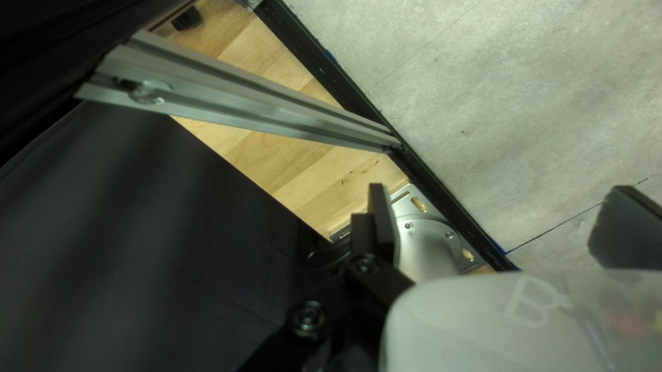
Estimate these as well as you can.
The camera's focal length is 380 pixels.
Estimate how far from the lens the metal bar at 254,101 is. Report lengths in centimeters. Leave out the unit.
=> 16.7
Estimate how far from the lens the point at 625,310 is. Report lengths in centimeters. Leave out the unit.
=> 7.2
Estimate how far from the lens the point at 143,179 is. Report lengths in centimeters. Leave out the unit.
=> 42.2
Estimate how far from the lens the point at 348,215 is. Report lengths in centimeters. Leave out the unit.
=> 46.4
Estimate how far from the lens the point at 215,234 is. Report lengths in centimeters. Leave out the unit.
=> 46.1
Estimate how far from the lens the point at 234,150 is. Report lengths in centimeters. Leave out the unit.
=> 40.1
